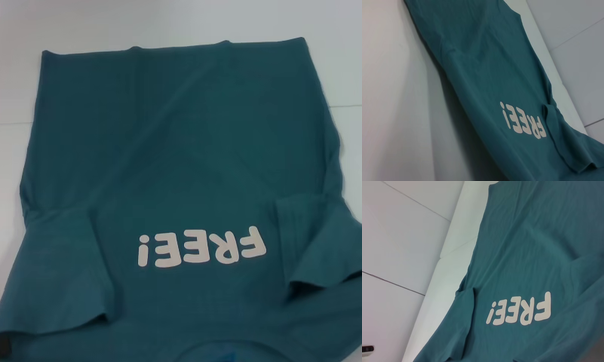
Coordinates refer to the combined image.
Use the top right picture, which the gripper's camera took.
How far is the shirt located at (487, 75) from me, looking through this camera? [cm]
Depth: 39.1 centimetres.
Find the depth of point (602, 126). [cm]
86.0 centimetres.
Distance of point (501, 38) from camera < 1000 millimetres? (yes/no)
Yes
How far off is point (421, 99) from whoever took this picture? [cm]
Close to 24.2 centimetres.
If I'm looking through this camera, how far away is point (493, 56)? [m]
0.453 metres.
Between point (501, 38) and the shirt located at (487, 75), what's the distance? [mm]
It's about 182 millimetres.
